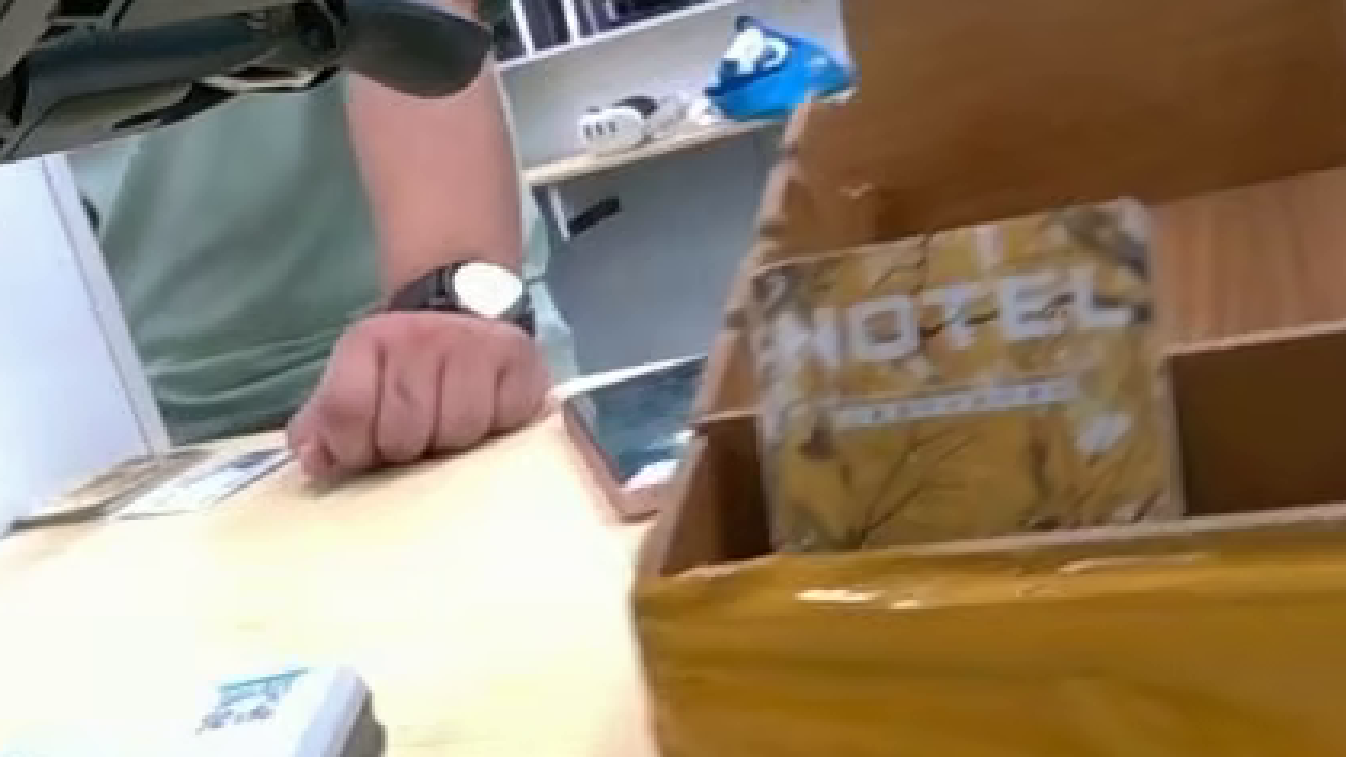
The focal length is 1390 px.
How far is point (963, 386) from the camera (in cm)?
17.8
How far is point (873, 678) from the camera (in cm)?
16.3
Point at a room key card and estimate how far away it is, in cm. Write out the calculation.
Location: (969, 367)
Endpoints: (755, 409), (1165, 356)
Apparent size = sqrt((1165 - 755)^2 + (409 - 356)^2) = 413 px
Physical size ≈ 5.3 cm
Depth = focal length * physical size / apparent size = 1390 * 5.3 / 413 = 17.8 cm
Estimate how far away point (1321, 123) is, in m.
0.258
